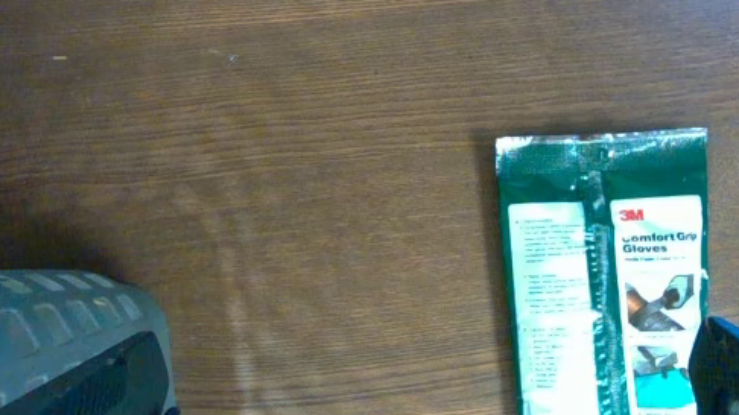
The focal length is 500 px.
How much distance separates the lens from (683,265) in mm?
308

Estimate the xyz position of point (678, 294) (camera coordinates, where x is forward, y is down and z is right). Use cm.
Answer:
(30.8, 5.7, 20.3)

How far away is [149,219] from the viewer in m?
0.36

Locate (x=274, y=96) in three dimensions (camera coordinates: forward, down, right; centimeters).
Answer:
(35.6, -7.9, -6.7)

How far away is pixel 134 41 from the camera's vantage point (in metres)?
0.37

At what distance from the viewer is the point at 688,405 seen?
0.08m

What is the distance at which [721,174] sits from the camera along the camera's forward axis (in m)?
0.32

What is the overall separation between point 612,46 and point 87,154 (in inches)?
15.06

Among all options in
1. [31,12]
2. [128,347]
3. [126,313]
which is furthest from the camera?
[31,12]

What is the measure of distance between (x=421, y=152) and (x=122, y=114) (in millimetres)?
217

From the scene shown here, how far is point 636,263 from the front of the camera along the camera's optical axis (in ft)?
1.02

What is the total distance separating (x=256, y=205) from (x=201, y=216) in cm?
3.9

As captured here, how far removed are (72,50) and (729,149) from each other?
18.75 inches

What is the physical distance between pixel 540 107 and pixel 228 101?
0.22 m

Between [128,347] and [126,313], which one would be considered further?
[126,313]

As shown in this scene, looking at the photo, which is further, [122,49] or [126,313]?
[122,49]

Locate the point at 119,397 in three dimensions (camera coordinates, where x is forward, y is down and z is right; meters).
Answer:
(0.086, 0.031, -0.041)

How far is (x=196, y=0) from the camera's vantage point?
36.5cm

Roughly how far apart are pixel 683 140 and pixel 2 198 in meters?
0.48

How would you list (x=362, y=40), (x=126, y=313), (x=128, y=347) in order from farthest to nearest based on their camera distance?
(x=362, y=40) → (x=126, y=313) → (x=128, y=347)

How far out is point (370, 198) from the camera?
0.35m

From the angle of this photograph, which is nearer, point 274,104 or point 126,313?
point 126,313

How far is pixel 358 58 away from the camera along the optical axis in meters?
0.35
